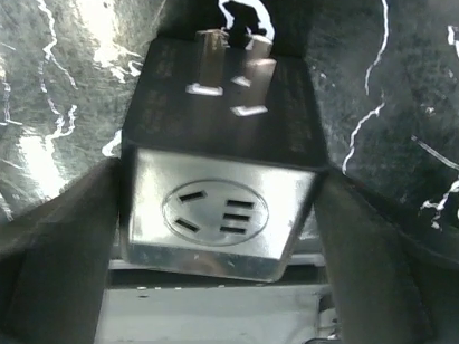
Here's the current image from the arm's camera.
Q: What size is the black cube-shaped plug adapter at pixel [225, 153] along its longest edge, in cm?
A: close to 8.0 cm
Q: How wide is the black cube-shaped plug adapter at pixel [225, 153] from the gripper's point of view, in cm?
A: Just about 5.7 cm.
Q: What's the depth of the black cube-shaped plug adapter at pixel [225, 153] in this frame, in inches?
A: That's 4.7 in.
